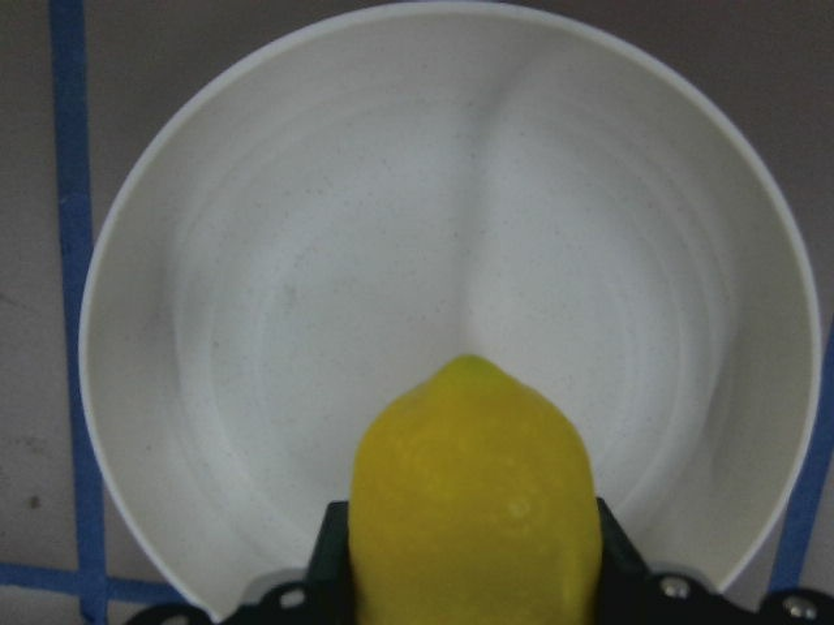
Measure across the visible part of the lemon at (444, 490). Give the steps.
Actual size ≈ 5.7 cm
Opposite edges: (352, 490), (593, 490)
Size in pixels = 593 − 352 = 241 px
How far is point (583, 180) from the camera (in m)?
0.168
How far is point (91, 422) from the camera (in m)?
0.167
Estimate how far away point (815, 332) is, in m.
0.156
